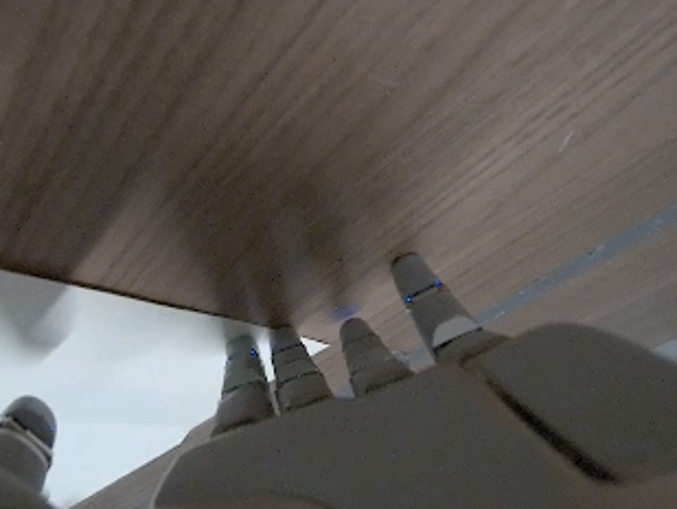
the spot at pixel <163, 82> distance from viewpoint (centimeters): 9
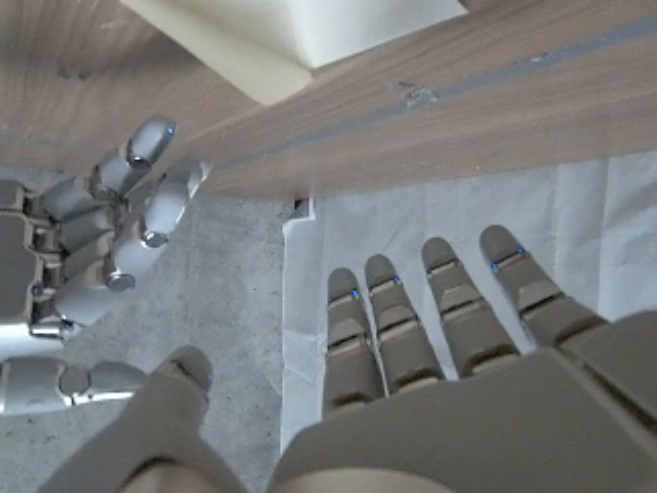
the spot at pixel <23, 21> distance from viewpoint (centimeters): 24
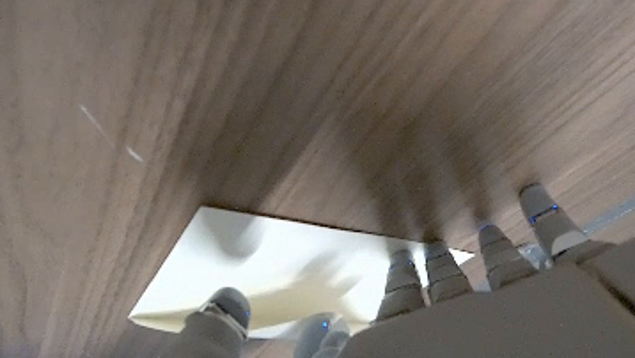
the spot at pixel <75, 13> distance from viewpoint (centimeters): 9
